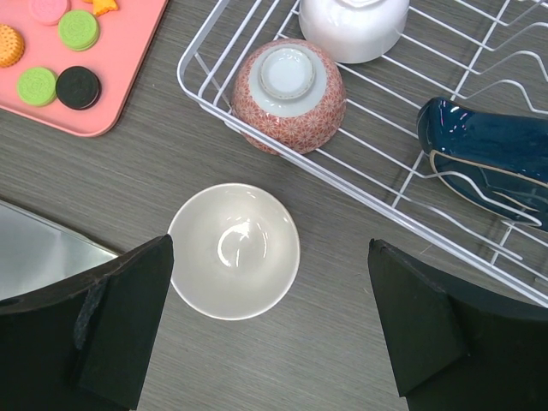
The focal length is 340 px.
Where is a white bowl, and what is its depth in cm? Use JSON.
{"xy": [236, 248], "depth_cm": 34.1}
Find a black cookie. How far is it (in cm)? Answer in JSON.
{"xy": [79, 86], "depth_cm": 35.8}
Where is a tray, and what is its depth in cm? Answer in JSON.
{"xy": [128, 29], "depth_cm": 37.2}
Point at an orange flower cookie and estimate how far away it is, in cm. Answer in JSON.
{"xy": [14, 43], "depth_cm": 36.3}
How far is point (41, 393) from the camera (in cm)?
7.0
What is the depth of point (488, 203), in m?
0.30
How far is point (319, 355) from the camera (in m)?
0.34
